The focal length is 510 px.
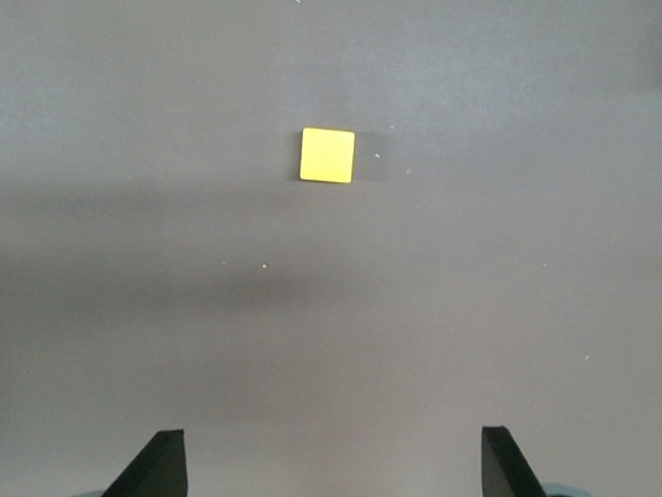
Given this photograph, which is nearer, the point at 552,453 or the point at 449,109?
the point at 449,109

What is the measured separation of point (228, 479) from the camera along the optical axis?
626 mm

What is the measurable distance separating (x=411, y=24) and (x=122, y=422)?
555 millimetres

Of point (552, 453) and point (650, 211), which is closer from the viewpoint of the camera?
point (650, 211)

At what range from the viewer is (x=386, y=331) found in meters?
0.57

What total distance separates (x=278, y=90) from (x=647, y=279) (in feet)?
1.50

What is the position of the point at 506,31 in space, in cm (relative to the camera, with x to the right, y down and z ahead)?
(17.7, -21.9, 49.6)

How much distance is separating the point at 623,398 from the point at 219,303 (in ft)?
1.62

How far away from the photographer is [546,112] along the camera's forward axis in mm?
512

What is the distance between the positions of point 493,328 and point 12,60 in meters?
0.58

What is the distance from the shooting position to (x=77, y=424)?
2.027 ft

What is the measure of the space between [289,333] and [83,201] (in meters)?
0.26

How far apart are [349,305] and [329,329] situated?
1.46 inches

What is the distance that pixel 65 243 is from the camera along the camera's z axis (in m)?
0.57

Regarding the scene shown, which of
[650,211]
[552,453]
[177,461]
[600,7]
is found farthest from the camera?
[552,453]

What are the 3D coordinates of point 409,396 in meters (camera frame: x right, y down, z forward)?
(0.093, 0.175, 0.591)

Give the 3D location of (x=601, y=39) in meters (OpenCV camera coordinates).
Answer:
(0.276, -0.213, 0.493)

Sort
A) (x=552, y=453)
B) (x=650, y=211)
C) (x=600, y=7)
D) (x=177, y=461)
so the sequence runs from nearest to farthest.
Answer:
1. (x=177, y=461)
2. (x=600, y=7)
3. (x=650, y=211)
4. (x=552, y=453)

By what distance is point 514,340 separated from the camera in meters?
0.57

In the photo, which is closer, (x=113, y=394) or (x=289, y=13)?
(x=289, y=13)

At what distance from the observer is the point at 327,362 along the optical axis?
1.921 ft

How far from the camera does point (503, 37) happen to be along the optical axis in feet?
1.63

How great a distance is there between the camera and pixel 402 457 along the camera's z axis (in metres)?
0.61
